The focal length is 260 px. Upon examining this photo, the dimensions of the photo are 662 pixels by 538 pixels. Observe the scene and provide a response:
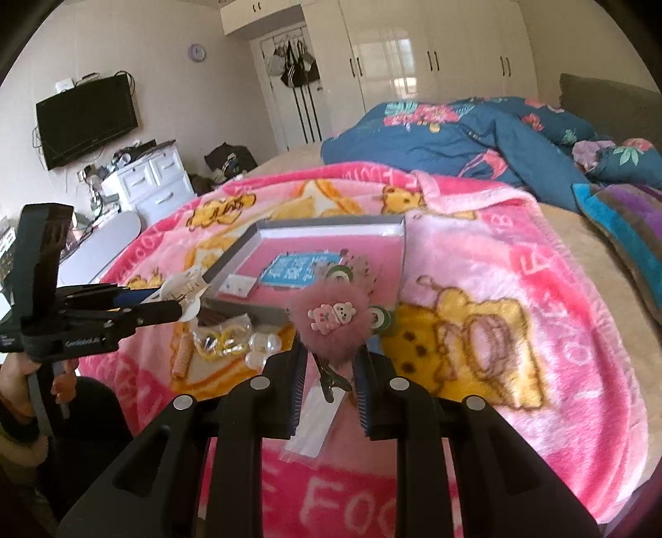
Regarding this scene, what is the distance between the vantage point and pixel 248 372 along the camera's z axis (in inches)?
10.36

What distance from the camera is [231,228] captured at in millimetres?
603

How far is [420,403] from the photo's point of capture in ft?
0.21

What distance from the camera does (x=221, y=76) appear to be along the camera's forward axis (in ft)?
6.62

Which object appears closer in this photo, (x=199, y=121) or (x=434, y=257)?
(x=434, y=257)

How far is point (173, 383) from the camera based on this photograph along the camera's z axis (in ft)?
0.84

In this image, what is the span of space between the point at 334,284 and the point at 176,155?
1863mm

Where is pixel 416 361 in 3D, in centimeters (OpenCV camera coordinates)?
(8.8, 9.1, 23.6)

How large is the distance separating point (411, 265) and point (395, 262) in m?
0.03

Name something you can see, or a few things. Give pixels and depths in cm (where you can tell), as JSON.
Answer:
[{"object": "fluffy pink pompom clip", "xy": [331, 318], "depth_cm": 9.6}, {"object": "coiled hair tie", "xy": [181, 360]}]

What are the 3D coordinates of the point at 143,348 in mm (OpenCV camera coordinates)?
(-288, 118, 305)

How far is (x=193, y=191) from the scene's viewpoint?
1.58 m

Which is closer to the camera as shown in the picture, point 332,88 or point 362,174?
point 362,174

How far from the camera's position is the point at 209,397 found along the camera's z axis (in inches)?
9.38

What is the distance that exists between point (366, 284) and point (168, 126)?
7.516 ft

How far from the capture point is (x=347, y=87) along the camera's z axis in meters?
2.12

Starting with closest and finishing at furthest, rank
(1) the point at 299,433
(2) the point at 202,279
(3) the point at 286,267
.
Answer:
(1) the point at 299,433 < (2) the point at 202,279 < (3) the point at 286,267

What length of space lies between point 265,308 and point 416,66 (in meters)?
2.73
